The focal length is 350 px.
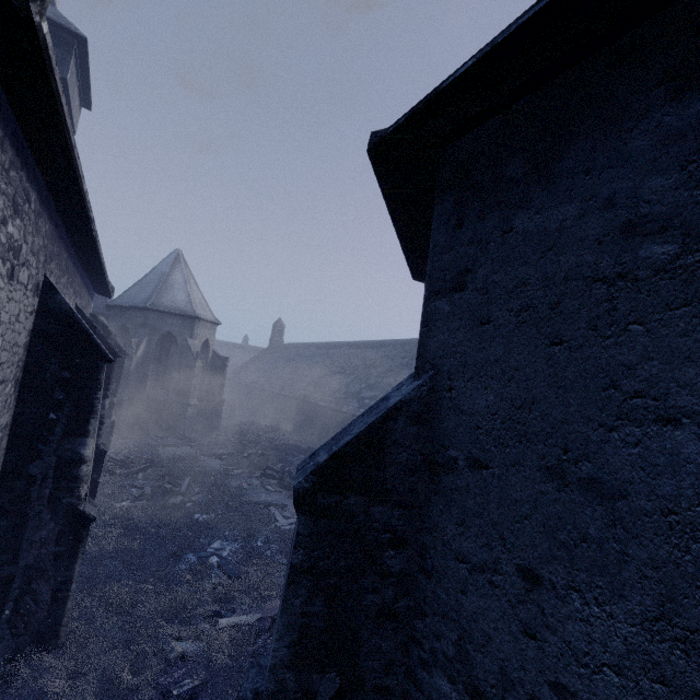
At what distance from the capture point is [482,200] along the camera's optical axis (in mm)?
2955

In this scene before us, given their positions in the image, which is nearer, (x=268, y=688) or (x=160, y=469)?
(x=268, y=688)

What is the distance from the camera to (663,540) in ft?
5.55

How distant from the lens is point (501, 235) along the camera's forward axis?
2.74m

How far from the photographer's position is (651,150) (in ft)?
6.55

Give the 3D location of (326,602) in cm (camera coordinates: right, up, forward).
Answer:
(-19, -200, 277)

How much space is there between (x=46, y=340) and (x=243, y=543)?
731 centimetres

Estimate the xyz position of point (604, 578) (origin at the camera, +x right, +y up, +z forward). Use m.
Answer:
(1.35, -1.21, 1.86)

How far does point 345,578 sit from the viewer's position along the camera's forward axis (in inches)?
110

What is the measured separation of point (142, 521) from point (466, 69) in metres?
12.5

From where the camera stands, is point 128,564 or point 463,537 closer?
point 463,537

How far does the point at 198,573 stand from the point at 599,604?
8436mm

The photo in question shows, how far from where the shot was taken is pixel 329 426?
2519cm

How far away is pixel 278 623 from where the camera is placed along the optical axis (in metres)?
2.72

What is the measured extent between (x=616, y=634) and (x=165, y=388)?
23.4 m

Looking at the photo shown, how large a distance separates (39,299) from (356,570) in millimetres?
5793

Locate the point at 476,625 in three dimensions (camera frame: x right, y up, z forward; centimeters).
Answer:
(87, -189, 240)

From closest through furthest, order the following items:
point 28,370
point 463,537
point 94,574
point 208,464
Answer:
1. point 463,537
2. point 28,370
3. point 94,574
4. point 208,464

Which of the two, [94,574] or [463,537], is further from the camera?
[94,574]

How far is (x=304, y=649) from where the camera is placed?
8.99ft

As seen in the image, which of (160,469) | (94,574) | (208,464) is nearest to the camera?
(94,574)

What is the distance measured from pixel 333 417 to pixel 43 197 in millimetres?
21830

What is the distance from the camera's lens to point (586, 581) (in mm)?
1920
